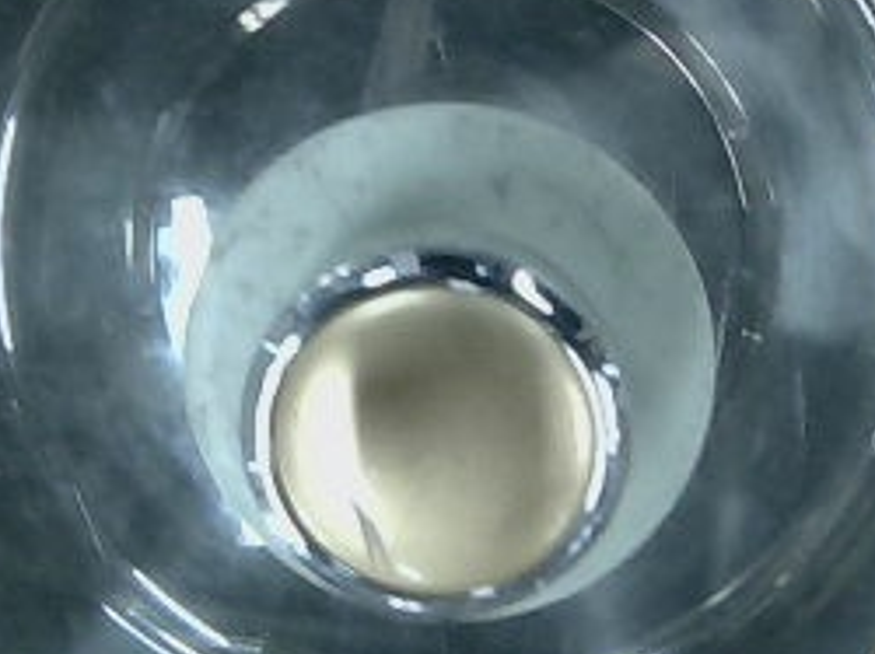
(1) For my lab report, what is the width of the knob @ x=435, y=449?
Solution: That'd be about 0.068 meters.
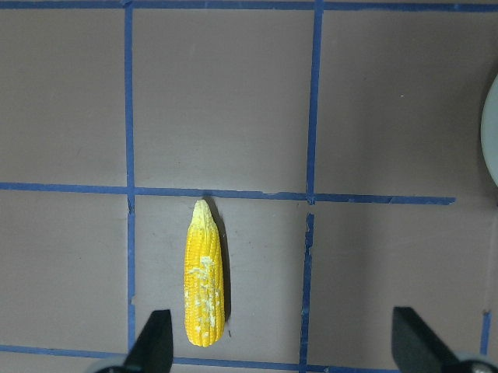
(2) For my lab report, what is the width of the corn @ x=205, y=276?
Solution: That'd be about 0.049 meters.
